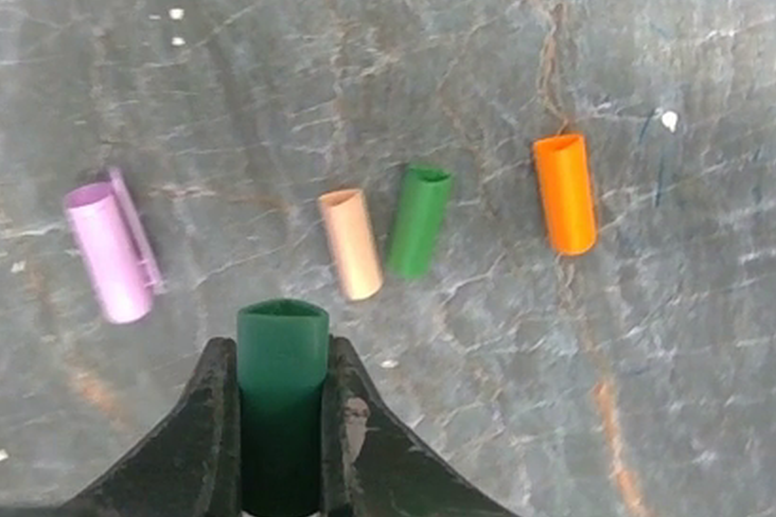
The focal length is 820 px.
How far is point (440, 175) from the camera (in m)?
0.225
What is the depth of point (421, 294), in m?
0.243
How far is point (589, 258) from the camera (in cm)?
22.8
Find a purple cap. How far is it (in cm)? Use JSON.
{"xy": [103, 214], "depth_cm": 23.1}
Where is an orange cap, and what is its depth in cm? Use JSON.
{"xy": [559, 152], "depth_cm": 20.8}
